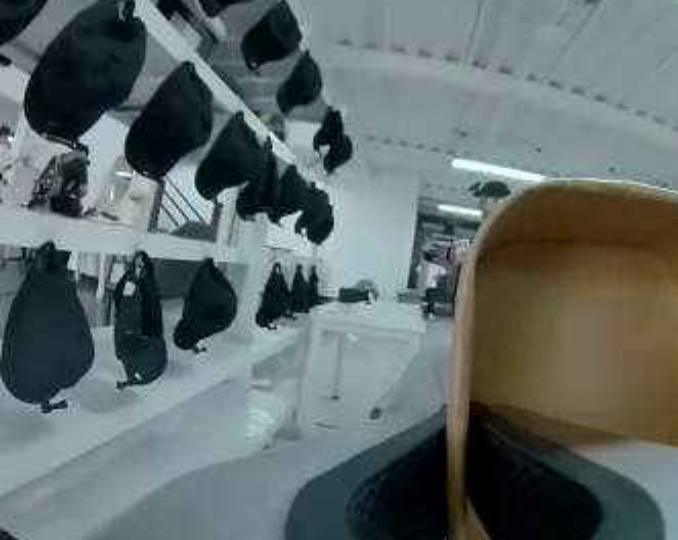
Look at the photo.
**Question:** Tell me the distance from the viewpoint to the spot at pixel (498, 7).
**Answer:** 1.43m.

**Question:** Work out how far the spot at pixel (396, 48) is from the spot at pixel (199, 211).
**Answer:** The distance is about 3.92m.

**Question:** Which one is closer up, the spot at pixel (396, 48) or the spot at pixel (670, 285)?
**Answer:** It's the spot at pixel (670, 285).

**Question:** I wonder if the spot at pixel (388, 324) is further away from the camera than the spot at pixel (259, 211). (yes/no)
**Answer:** yes

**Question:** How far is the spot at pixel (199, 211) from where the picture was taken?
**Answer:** Around 5.01m.

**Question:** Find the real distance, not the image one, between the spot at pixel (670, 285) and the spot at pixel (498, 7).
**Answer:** Around 2.33m, point to point.

